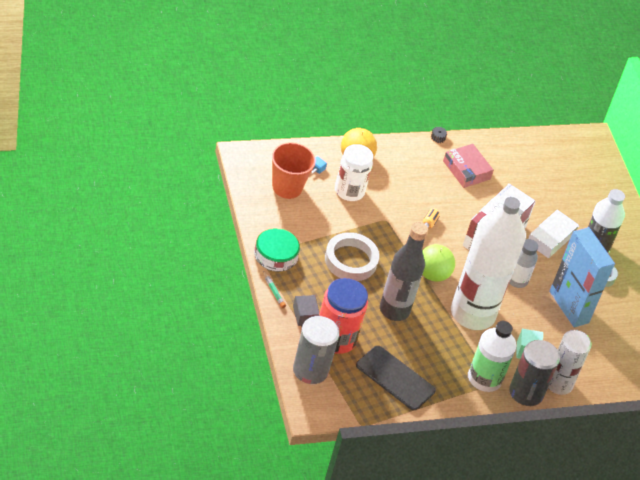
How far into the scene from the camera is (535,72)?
519.8 centimetres

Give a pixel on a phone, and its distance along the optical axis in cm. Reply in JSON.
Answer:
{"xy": [395, 377], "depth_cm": 334.4}

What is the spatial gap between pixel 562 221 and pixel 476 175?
0.20 m

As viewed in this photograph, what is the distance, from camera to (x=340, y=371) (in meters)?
3.34

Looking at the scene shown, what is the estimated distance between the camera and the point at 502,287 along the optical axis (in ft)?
11.09

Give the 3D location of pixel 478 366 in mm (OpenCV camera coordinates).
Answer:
(288, 229, 3333)

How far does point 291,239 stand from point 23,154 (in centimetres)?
139.8

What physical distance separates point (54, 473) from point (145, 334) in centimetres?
45.0

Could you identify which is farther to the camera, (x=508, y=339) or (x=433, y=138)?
(x=433, y=138)

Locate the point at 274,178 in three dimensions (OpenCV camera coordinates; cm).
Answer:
(-8.9, -12.0, 357.7)

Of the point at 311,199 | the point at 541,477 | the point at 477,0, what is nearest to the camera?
the point at 541,477

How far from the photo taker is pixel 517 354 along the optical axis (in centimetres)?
342.5

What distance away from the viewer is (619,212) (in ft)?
11.64

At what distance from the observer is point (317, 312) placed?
11.104ft

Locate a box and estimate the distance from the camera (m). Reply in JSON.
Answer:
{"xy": [553, 233], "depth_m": 3.618}

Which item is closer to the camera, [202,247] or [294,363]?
[294,363]

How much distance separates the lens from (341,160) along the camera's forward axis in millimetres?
3585

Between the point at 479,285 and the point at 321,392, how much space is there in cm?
35.3

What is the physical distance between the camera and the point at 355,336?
131.61 inches
